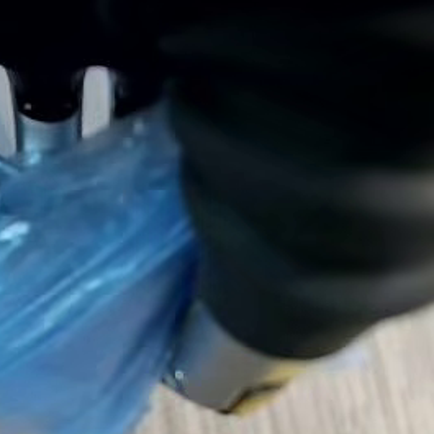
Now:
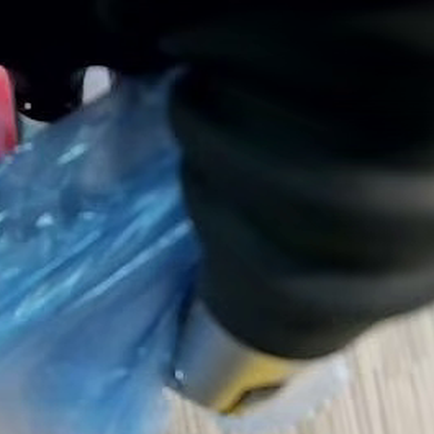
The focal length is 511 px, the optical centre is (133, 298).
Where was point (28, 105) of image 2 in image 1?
on the gripper
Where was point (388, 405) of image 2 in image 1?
[415, 422]
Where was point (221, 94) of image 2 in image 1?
on the gripper
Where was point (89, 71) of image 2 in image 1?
on the gripper
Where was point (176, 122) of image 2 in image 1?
on the gripper
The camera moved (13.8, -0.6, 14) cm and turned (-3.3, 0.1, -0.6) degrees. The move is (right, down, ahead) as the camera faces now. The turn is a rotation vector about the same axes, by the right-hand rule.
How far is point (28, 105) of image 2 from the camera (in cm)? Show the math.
In image 1: it moves with the camera, so can't triangulate
Estimated depth: about 10.2 cm
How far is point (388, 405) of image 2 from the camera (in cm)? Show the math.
In image 1: (415, 422)
Lens distortion: small
With the camera's turn undone = (415, 422) rotated by (3.3, -0.1, 0.6) degrees = (409, 394)
Disparity in x = 409 - 388 = 21 px
Pixels from centre = 409 - 133 = 276 px
Depth = (focal length * move right - pixels from centre * move ahead) / disparity = (511 * 13.8 - 276 * 14) / 21 = (7051.8 - 3864) / 21 = 3187.8 / 21 = 151.8 cm
